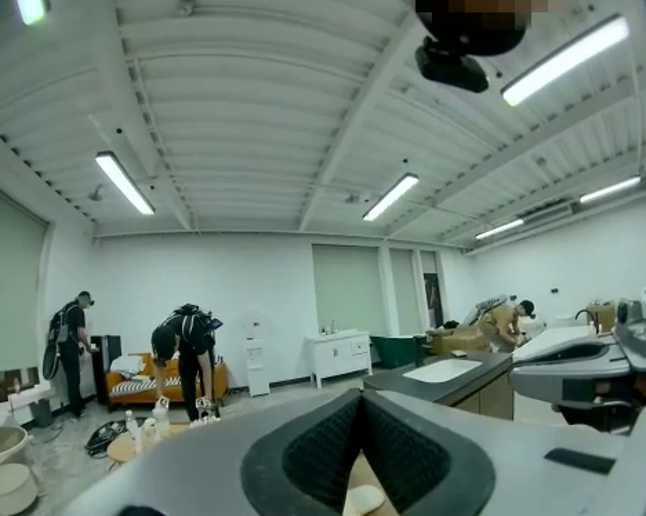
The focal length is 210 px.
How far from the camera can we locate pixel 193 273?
321.9cm

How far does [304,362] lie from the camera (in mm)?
3272

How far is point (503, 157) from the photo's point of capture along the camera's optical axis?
1.895m

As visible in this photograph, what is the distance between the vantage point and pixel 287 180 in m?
2.701

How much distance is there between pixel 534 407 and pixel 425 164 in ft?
9.519

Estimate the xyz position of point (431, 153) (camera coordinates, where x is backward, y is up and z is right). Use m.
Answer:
(-2.177, 1.279, 1.222)

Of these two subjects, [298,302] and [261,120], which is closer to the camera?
[261,120]

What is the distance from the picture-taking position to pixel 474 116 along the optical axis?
1557 millimetres

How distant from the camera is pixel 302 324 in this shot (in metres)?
3.468

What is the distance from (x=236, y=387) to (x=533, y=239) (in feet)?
22.651

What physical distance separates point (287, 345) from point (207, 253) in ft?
6.654

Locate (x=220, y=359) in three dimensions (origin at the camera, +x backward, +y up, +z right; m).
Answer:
(-2.935, -1.518, -1.658)

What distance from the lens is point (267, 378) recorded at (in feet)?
9.237

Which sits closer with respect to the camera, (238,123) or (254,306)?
(238,123)

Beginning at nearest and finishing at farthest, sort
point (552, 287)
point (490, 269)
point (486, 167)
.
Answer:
point (486, 167), point (552, 287), point (490, 269)

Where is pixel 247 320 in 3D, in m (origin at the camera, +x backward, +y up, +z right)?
(-3.048, -0.921, -1.160)

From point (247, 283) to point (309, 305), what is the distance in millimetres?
1112

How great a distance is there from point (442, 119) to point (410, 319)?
3870mm

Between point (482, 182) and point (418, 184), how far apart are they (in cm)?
103.9

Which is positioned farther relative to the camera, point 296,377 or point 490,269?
point 490,269

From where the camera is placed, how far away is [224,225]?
3445mm

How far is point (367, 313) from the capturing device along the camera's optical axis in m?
3.970

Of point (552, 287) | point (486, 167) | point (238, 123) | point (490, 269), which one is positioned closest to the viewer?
point (238, 123)
